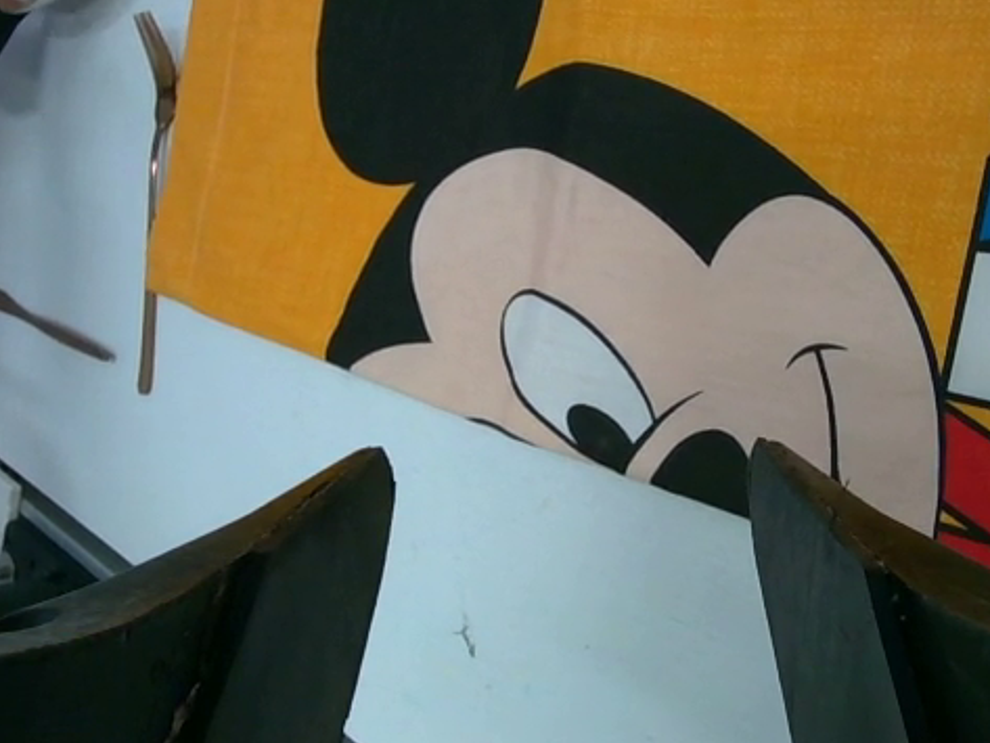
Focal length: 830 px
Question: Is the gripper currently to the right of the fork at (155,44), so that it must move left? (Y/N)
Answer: Y.

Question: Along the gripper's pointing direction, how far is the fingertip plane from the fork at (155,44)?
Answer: 0.348 metres.

